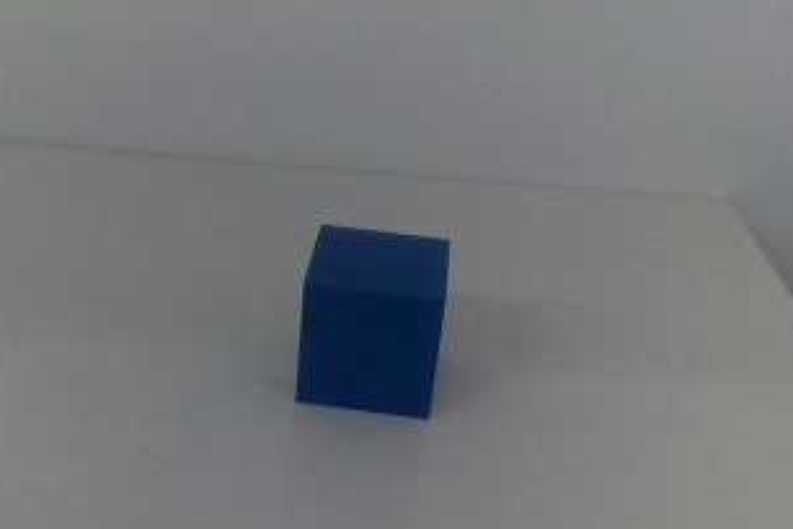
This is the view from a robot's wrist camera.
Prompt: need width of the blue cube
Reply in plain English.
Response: Roughly 5.2 centimeters.

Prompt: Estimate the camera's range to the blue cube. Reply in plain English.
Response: About 42.1 centimeters from the camera.

